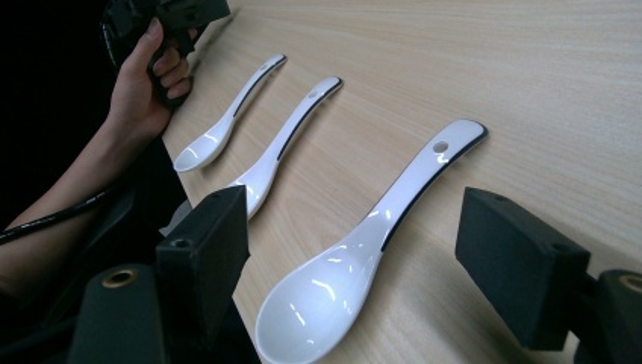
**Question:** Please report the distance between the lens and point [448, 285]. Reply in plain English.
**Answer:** The z-distance from the camera to point [448, 285] is 125 mm.

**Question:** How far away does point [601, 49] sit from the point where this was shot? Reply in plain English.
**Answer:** From the look of it, point [601, 49] is 125 mm from the camera.

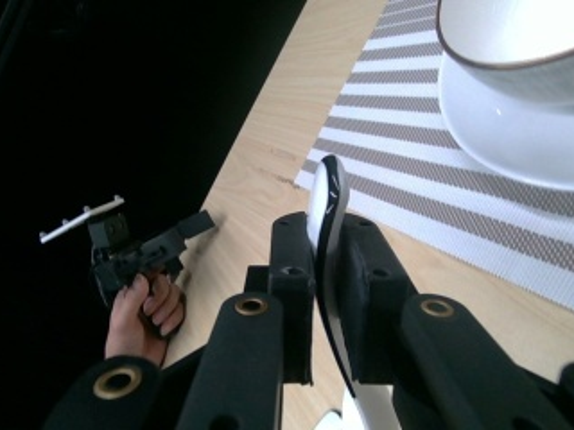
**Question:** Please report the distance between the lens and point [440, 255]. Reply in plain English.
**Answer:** The z-distance from the camera to point [440, 255] is 220 mm.

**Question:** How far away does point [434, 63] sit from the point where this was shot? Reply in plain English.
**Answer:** From the look of it, point [434, 63] is 280 mm from the camera.

